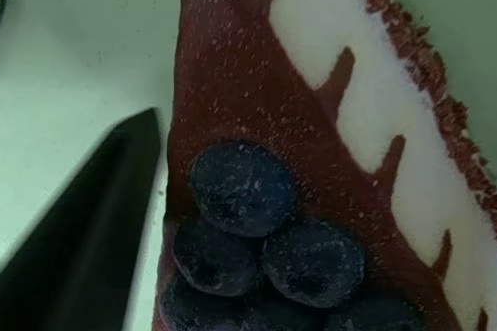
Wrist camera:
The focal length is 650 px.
teleop here, will the blueberries fit between the pads at 0.032 metres open?
Yes.
Depth estimate for the blueberries, please. Report lengths in m. Digits only.
0.096
distance the cake seen at (x=304, y=133) and the blueberries seen at (x=314, y=263)
Report lengths in m. Digits only.
0.020
